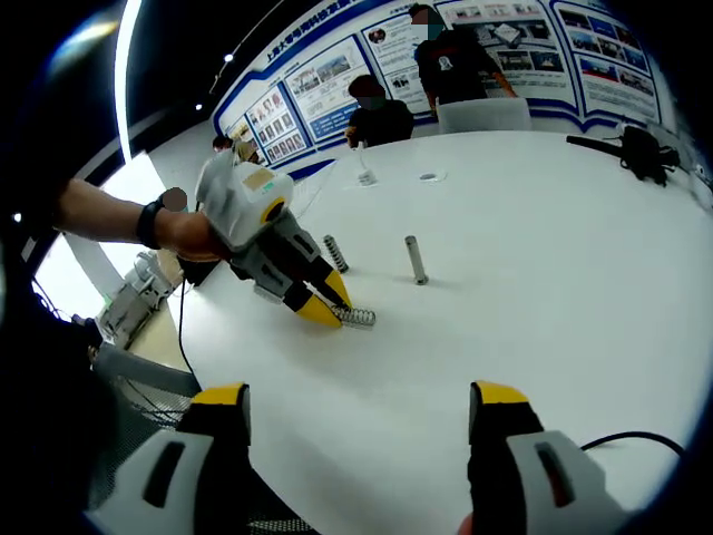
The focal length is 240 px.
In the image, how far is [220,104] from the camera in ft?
9.581

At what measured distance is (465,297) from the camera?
220 mm

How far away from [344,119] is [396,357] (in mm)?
2757

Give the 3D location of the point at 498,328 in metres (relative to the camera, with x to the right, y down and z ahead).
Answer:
(0.122, 0.046, 0.179)

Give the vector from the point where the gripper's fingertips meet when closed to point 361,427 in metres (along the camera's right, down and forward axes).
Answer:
(-0.004, 0.059, 0.034)

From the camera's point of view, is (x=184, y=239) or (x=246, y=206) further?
(x=184, y=239)

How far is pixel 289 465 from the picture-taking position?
14.5cm

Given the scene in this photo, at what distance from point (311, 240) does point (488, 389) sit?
8.51 inches

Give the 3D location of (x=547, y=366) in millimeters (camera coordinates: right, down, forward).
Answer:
(148, 71, 132)

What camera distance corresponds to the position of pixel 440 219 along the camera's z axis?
0.346 m

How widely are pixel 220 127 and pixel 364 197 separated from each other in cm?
494.5

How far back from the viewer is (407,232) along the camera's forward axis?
13.79 inches

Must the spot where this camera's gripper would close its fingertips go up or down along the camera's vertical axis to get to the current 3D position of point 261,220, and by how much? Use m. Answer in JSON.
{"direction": "up", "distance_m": 0.108}

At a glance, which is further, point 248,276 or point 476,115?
point 476,115

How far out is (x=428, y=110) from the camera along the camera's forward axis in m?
1.711

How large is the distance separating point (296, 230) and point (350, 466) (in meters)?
0.229

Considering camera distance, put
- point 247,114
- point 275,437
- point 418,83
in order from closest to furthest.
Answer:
point 275,437 < point 418,83 < point 247,114

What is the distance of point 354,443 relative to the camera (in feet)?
0.493

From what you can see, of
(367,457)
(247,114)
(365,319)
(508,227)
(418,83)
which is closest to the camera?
(367,457)

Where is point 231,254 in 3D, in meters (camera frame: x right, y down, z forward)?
(-0.124, -0.021, 0.199)

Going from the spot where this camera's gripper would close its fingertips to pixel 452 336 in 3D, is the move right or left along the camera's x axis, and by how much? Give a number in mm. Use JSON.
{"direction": "right", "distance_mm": 78}

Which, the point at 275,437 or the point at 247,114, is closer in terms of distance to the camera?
the point at 275,437

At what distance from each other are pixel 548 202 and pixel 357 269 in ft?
1.090

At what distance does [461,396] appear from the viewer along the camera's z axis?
150 millimetres

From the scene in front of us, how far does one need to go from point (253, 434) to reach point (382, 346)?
16.2cm

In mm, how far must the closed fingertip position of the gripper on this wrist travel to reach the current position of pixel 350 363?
90

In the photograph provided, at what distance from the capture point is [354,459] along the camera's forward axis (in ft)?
0.455
